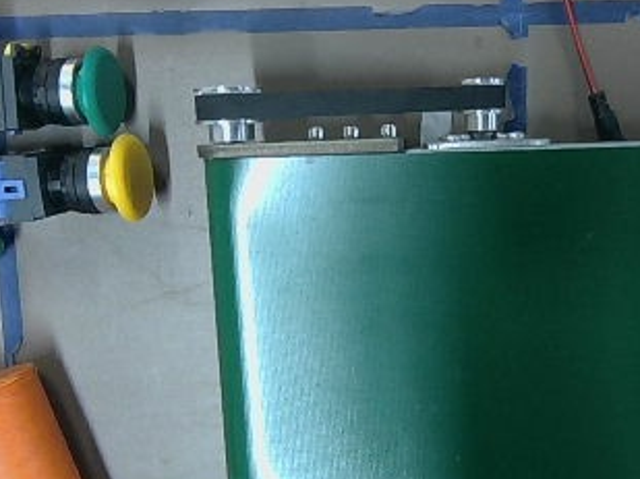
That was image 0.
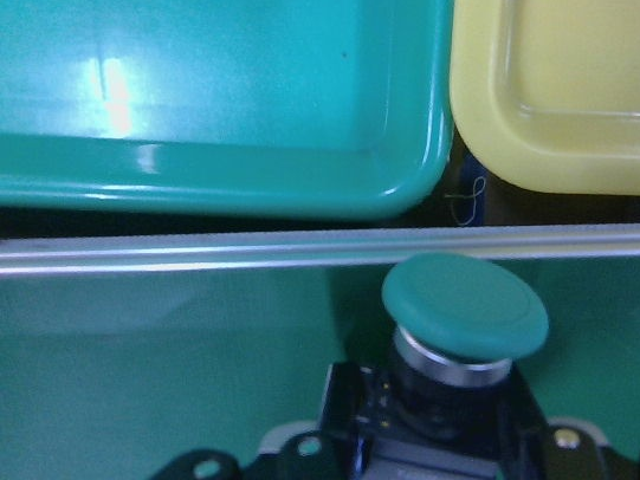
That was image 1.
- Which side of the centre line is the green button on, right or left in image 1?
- Right
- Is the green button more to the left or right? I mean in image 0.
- Left
